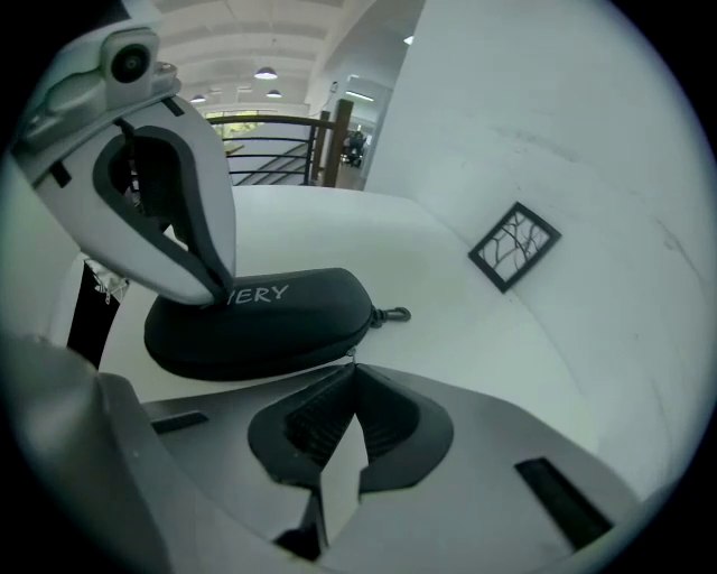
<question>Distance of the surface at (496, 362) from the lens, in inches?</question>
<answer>About 6.3 in from the camera.</answer>
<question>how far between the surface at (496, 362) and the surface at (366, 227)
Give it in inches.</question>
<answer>It comes to 11.5 in.</answer>
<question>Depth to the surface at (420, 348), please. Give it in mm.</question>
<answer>Maybe 160 mm.</answer>
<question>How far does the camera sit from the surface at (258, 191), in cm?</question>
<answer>Roughly 34.2 cm from the viewpoint.</answer>
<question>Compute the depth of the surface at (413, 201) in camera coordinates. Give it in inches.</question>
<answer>It's roughly 20.4 in from the lens.</answer>
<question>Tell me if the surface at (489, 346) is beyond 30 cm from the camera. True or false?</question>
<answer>False</answer>
